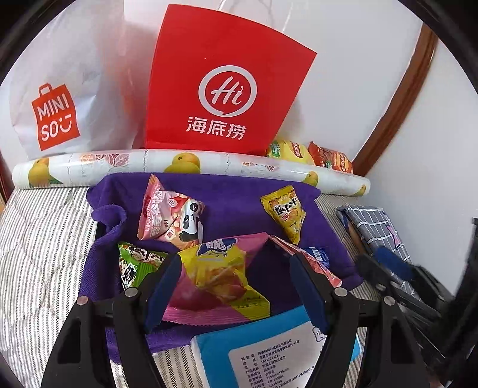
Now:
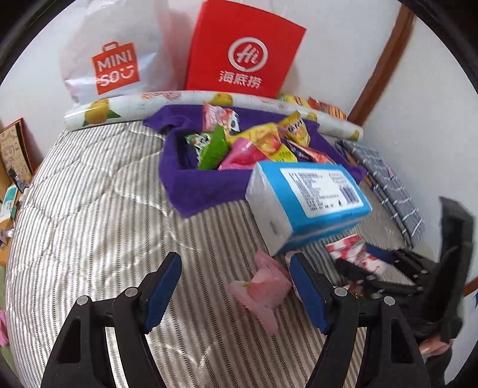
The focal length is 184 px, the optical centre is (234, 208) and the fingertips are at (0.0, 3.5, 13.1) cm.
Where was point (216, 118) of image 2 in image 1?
[161, 214]
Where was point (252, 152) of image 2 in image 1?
[200, 299]
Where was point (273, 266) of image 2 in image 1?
out of view
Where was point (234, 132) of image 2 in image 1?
[186, 236]
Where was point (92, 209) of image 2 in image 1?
[32, 325]
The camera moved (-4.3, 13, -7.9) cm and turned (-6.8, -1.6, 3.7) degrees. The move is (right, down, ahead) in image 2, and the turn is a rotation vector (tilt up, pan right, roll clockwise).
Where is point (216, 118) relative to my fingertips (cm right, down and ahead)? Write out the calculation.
In image 1: (161, 214)
Lens distortion: too large to triangulate
Estimated depth ≈ 26.4 cm
Right of the camera ≈ -2.9 cm
Down from the camera ≈ -14.1 cm
Offset = (right, down, depth) − fingertips = (-2.9, -14.1, 26.4) − (0.0, 3.5, 13.1) = (-2.9, -17.6, 13.3) cm
Would closing now pinch that exact spot? no
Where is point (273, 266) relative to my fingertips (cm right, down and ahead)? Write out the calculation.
In image 1: out of view, so can't triangulate
Estimated depth ≈ 15.5 cm
Right of the camera ≈ 3.4 cm
Down from the camera ≈ 5.2 cm
Offset = (right, down, depth) − fingertips = (3.4, 5.2, 15.5) − (0.0, 3.5, 13.1) = (3.4, 1.7, 2.4) cm
Would closing now pinch that exact spot? no
